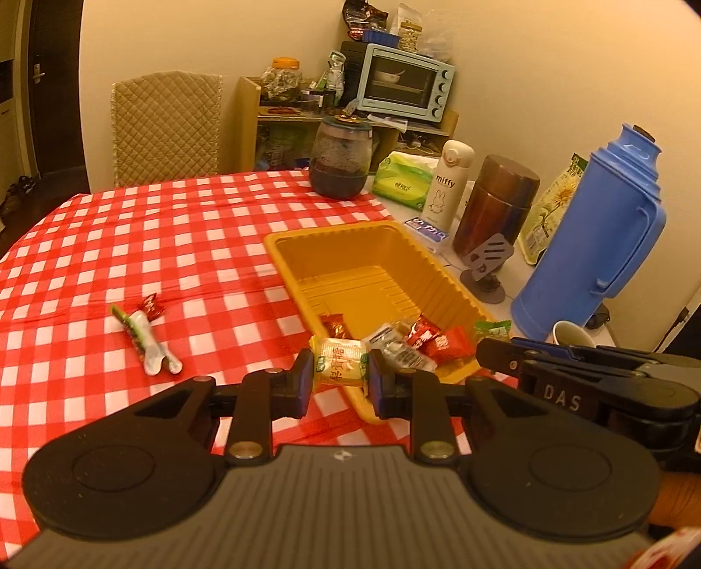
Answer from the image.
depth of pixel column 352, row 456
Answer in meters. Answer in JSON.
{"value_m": 0.059}

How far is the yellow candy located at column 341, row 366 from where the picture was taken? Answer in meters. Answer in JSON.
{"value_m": 0.142}

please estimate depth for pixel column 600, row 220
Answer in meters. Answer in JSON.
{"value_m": 0.321}

